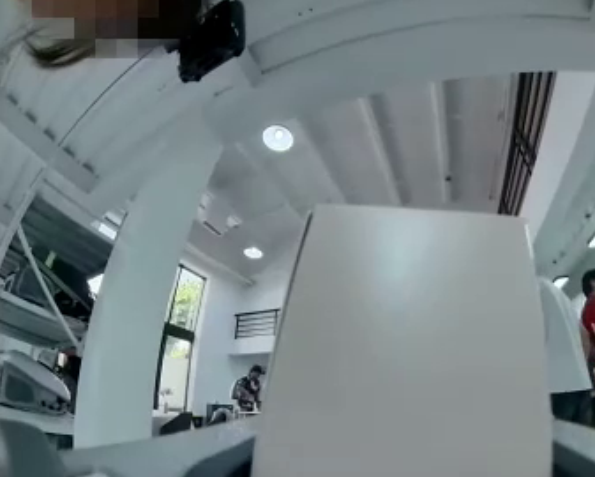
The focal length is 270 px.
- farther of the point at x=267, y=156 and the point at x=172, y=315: The point at x=172, y=315
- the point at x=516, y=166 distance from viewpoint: 2.6 m
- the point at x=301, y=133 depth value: 5.9 m
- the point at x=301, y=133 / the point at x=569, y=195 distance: 5.3 m
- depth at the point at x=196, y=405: 6.7 m
